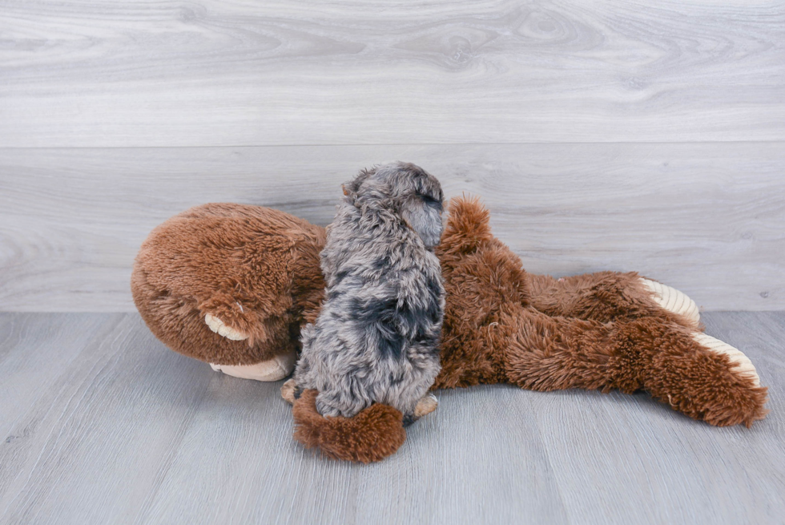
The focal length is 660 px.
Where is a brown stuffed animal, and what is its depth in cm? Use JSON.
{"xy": [487, 324], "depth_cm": 68.8}
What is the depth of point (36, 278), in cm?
82.8
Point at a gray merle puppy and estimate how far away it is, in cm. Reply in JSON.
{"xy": [378, 295], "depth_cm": 58.4}
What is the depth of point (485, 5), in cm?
69.1
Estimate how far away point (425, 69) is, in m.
0.709
